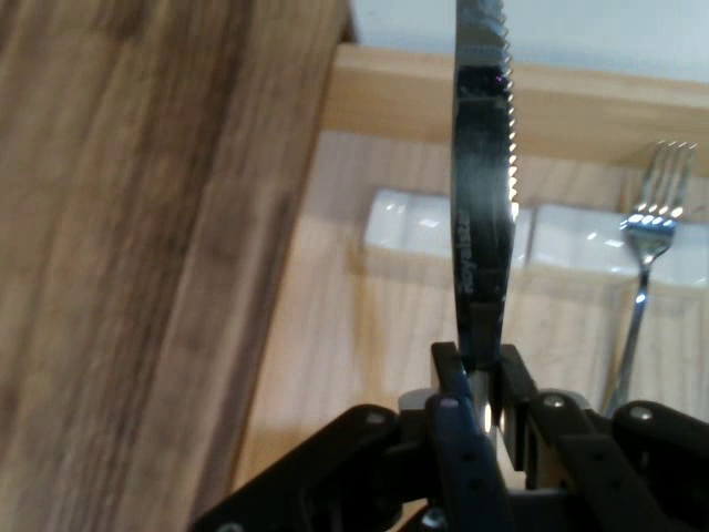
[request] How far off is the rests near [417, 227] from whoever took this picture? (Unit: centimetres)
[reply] 43.8
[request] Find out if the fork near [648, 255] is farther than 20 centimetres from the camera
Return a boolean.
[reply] true
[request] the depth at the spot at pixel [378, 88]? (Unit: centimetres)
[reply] 41.3
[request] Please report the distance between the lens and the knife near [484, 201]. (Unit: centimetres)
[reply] 14.9
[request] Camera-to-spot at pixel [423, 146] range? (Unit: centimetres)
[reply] 47.0
